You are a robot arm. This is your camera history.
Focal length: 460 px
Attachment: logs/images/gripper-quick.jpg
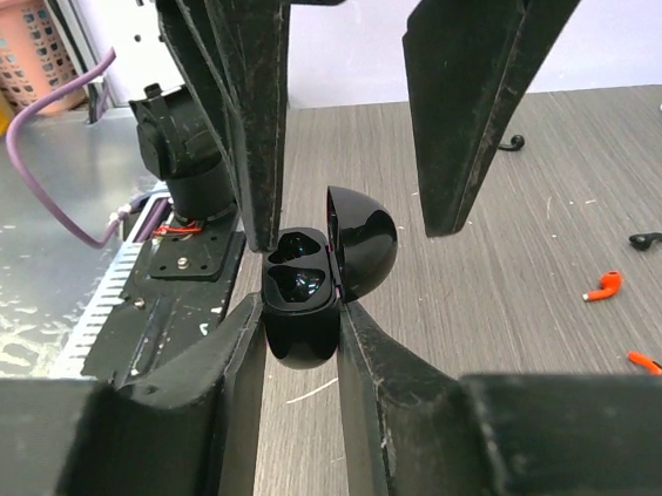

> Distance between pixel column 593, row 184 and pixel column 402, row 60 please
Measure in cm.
32.2cm
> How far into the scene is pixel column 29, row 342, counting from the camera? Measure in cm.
37.6cm
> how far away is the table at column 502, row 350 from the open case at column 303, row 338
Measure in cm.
26.2cm
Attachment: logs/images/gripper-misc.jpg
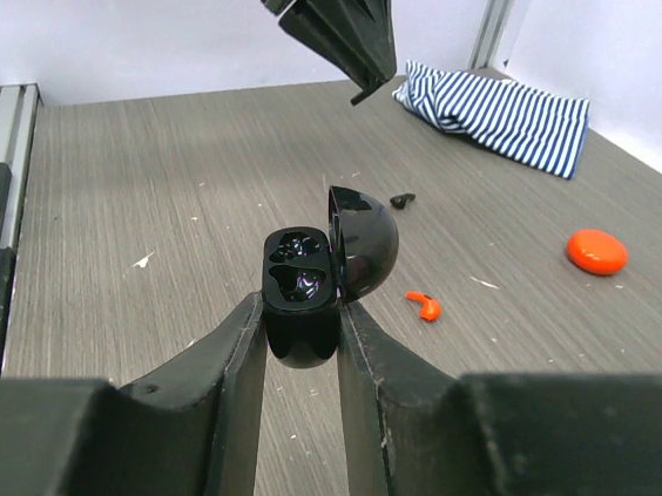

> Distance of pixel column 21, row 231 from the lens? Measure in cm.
39.4cm
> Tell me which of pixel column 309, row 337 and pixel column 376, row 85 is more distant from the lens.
pixel column 376, row 85
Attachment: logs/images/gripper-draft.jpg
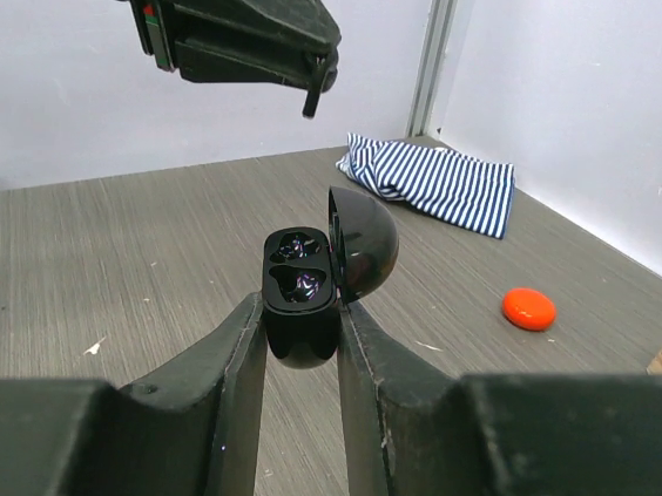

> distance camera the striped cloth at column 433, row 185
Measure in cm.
64.3cm
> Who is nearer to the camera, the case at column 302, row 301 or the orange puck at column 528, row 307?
the case
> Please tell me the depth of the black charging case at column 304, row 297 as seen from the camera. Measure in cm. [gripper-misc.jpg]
12.2cm
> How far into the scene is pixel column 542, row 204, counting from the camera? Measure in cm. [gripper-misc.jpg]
50.2cm
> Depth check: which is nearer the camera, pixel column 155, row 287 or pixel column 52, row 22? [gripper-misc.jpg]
pixel column 155, row 287
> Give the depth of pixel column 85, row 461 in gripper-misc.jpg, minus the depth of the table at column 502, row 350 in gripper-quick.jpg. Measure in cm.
-30.3cm
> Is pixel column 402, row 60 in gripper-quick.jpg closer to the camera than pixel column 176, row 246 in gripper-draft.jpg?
no
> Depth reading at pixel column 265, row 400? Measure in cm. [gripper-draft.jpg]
35.7cm
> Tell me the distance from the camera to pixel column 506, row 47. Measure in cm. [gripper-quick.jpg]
11.2cm
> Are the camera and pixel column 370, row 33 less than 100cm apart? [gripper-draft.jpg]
yes
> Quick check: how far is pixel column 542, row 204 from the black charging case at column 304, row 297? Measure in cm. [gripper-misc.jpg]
45.0cm
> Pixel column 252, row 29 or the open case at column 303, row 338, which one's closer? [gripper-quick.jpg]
pixel column 252, row 29
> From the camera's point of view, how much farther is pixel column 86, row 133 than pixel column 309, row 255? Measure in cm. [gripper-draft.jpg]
49.2cm
